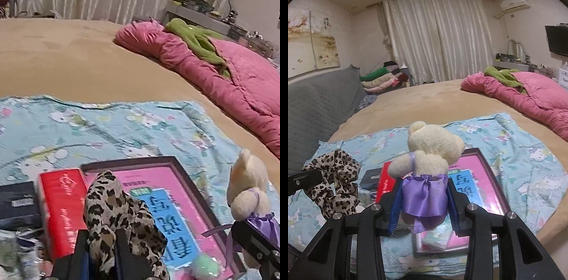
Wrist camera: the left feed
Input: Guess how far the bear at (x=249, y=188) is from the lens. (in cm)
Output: The depth is 18.7 centimeters.
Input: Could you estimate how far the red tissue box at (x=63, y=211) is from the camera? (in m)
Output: I'd say 0.296 meters.
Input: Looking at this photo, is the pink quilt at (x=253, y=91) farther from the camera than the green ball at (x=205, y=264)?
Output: Yes
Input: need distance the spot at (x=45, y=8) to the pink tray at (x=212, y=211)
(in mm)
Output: Looks like 2799 millimeters.
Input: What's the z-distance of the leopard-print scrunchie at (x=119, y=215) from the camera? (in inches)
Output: The camera is 5.0 inches from the leopard-print scrunchie at (x=119, y=215).
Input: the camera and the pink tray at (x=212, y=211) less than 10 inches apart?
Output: No
